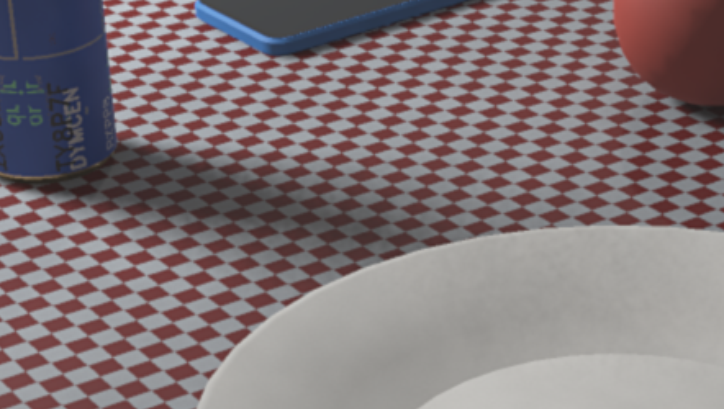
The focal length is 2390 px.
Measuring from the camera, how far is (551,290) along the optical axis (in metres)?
0.782

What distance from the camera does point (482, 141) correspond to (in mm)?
925

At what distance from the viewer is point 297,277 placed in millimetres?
830

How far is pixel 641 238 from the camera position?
2.606 ft

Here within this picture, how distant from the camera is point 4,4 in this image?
0.873 metres

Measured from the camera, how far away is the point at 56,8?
0.877 meters

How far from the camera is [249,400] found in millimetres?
717
